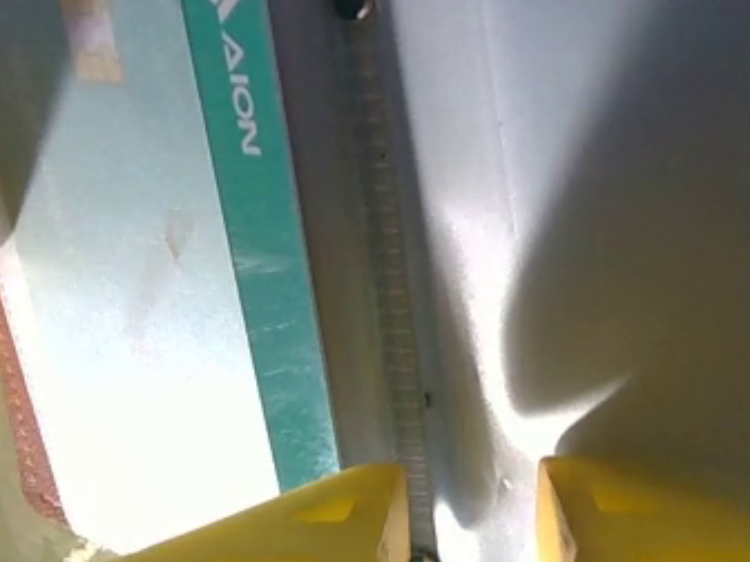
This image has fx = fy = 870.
Explaining to a person looking back at the camera: is the teal card at (x=164, y=273) on their left or right relative to the sleeve at (x=744, y=183)?
Answer:
Right
Compared with the teal card at (x=164, y=273), does the sleeve at (x=744, y=183) have more room between it and the photo's top edge?
Answer:
No
Seen from the camera, is the motion right or left when the hand shifts sideways from where the teal card at (x=164, y=273) is to where the sleeve at (x=744, y=183) is?
Answer:
Right
For the teal card at (x=164, y=273) and the sleeve at (x=744, y=183) to be equally far from the camera by moving only the teal card at (x=164, y=273), should the teal card at (x=164, y=273) go away from the camera or toward the camera?
Answer:
Toward the camera
